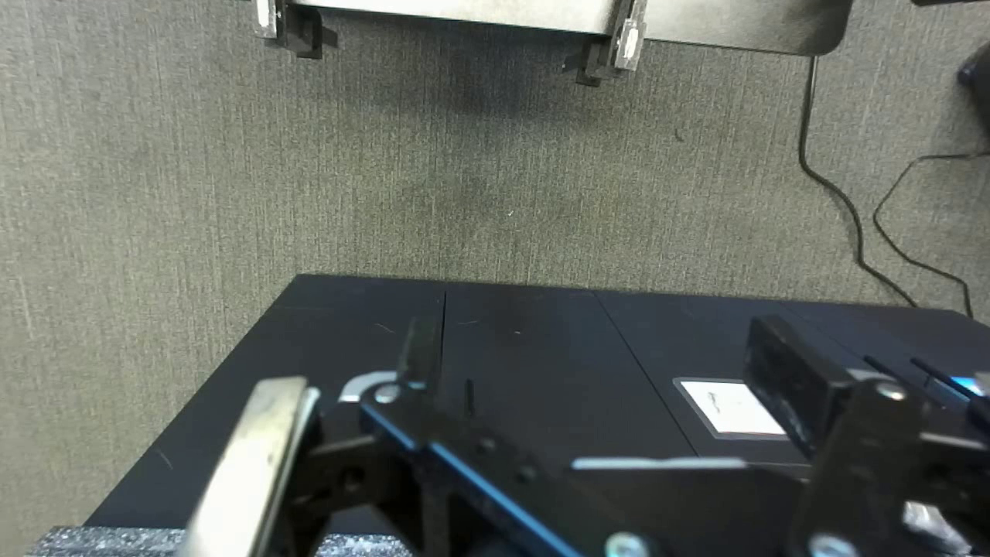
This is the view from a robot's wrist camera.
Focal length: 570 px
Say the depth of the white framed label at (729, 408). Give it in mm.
781
